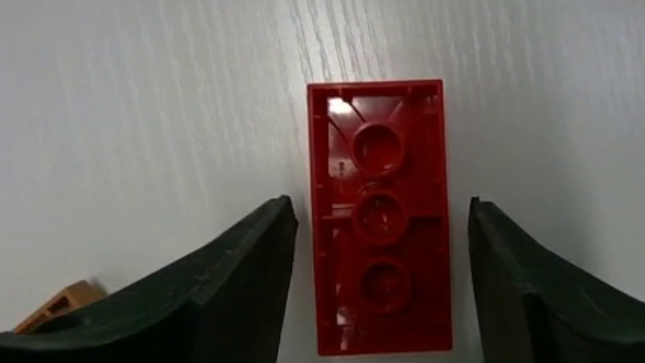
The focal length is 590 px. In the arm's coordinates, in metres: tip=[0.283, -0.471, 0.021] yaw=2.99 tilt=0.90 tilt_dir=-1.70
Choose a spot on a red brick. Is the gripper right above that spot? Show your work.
Red brick: pixel (380, 277)
Going straight down, the gripper lands at: (379, 215)
Offset right in the image ≈ 0.001 m
Offset up in the image ≈ -0.013 m
Image right, in the arm's axes = (cos(yaw), sin(yaw)) = (cos(2.99), sin(2.99)) = (-0.989, 0.151)
Image up, in the arm's axes = (-sin(yaw), cos(yaw)) = (-0.151, -0.989)
Move = offset right × image right + offset up × image up = 0.001 × (-0.989, 0.151) + (-0.013) × (-0.151, -0.989) = (0.001, 0.013) m
New position = tip + move = (0.283, -0.471) + (0.001, 0.013) = (0.284, -0.458) m
Distance to move = √(0.001² + 0.013²) = 0.013 m
Lined up (within 0.02 m)? 0.013 < 0.02, so yes
